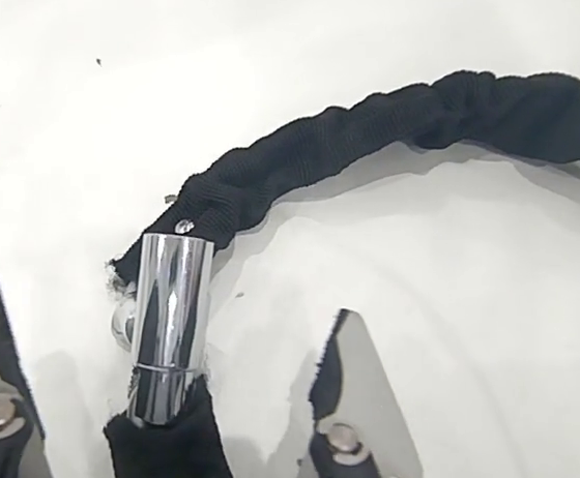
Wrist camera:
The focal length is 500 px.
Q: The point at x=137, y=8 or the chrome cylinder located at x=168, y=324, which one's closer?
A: the chrome cylinder located at x=168, y=324
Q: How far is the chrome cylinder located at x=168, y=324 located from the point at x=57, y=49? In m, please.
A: 0.158 meters
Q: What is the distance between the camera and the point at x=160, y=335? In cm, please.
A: 10.9 centimeters
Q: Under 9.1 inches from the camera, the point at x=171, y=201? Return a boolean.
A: true
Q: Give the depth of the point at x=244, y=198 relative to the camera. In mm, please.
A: 164 millimeters
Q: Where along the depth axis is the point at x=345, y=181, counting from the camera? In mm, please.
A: 184 millimeters
